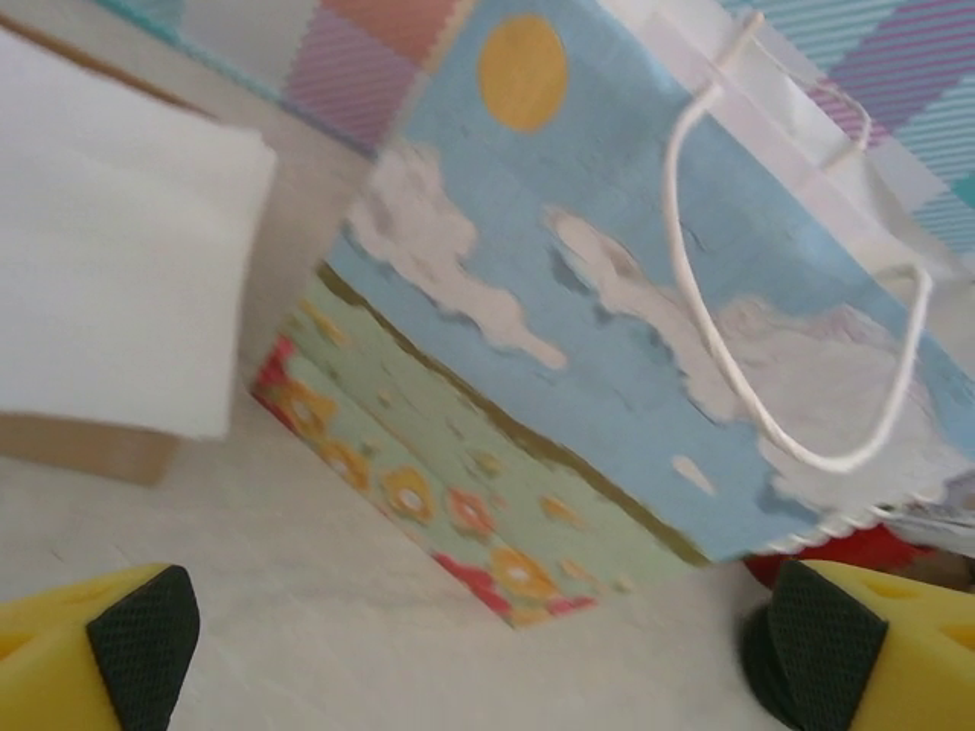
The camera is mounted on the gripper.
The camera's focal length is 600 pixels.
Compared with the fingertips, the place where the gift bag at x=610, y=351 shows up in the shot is higher.
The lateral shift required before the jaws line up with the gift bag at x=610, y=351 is 1.8 inches right.
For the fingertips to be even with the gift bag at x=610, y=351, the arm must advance 4.8 inches.
